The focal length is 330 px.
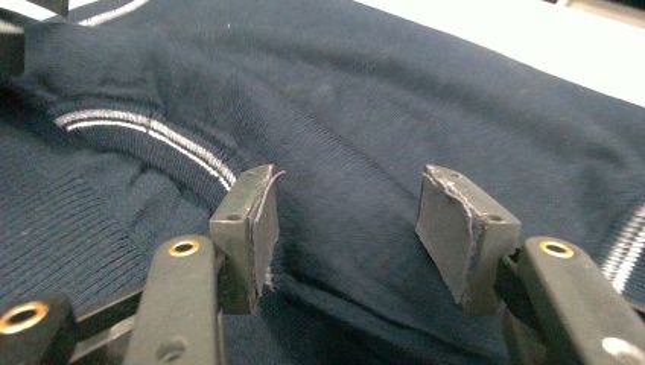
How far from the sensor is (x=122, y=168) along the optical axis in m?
0.168

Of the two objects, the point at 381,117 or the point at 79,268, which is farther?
the point at 381,117

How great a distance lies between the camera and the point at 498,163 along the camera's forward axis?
186 mm

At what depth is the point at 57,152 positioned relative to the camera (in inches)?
6.69

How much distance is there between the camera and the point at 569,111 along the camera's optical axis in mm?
214

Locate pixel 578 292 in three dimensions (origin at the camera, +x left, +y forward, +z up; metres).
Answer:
(-0.045, 0.057, -0.019)

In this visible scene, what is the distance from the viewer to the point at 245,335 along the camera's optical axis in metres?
0.118

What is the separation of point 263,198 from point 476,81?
0.196m

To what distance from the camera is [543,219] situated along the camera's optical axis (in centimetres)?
16.2

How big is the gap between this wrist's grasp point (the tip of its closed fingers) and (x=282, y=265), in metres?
0.036

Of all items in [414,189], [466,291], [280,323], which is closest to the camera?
[466,291]

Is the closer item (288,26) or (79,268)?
(79,268)

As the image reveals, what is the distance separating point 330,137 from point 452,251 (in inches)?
3.97

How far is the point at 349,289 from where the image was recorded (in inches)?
4.30

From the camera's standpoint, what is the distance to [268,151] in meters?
0.165

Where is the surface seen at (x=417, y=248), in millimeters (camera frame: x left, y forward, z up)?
(-36, 124, -25)

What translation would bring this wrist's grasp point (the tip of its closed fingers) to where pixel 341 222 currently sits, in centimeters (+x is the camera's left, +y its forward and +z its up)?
(0.1, 1.9, -0.7)

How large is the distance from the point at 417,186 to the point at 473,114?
0.079 m

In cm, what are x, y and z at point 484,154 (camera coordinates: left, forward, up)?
(-9.4, 19.0, 1.7)

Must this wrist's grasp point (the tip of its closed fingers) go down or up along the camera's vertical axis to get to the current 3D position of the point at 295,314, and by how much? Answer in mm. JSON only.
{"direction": "down", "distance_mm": 38}

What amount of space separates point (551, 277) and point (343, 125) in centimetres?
14.7

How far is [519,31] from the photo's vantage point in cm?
31.0

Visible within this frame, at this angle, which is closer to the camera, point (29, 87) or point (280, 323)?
point (280, 323)

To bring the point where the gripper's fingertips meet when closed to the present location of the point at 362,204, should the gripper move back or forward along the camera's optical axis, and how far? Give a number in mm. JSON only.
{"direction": "forward", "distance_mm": 28}

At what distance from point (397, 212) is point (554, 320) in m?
0.087

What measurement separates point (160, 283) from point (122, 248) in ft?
0.283

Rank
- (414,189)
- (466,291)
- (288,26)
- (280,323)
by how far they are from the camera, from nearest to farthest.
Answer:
(466,291)
(280,323)
(414,189)
(288,26)
